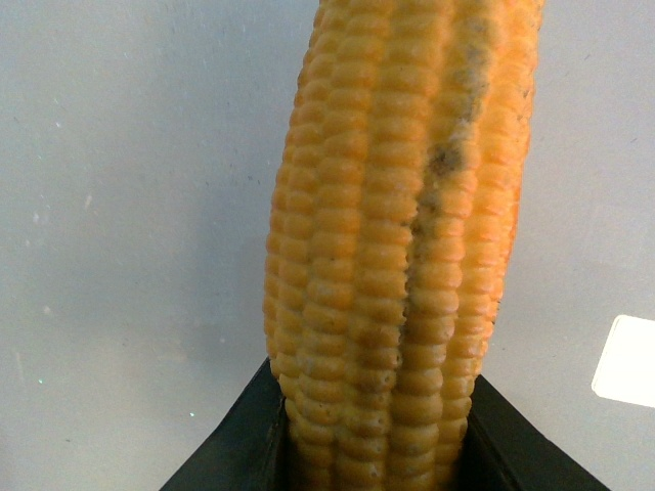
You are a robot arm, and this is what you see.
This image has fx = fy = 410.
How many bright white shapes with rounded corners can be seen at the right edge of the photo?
There is one.
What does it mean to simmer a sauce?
It means cooking it gently just below boiling point.
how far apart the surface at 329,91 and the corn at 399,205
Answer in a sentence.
Going straight from the surface at 329,91 to the corn at 399,205 covers 2.2 cm.
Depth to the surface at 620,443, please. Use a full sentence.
The distance between the camera and the surface at 620,443 comes out to 14.3 cm.
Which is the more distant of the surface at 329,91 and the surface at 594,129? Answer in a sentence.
Comparing the surface at 329,91 with the surface at 594,129, the object at greater depth is the surface at 594,129.
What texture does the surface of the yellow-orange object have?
Bumpy, in lengthwise rows
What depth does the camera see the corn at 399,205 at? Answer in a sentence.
The camera sees the corn at 399,205 at a depth of 6.0 cm.
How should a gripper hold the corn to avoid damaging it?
Grip it gently but firmly around the middle so that it is not crushed.
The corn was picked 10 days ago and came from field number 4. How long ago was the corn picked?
10 days ago
